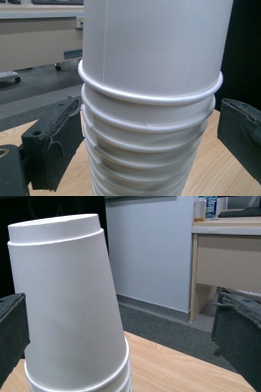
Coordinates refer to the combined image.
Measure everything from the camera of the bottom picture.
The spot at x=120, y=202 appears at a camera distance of 1.7m.
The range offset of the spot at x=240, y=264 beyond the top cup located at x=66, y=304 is 1.3m.
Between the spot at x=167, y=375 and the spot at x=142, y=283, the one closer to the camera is the spot at x=167, y=375.
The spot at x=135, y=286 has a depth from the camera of 1.9m.
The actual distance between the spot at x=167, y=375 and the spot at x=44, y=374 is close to 0.4m.
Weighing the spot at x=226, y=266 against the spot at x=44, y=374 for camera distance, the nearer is the spot at x=44, y=374.
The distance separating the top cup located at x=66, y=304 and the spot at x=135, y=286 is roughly 1.8m.
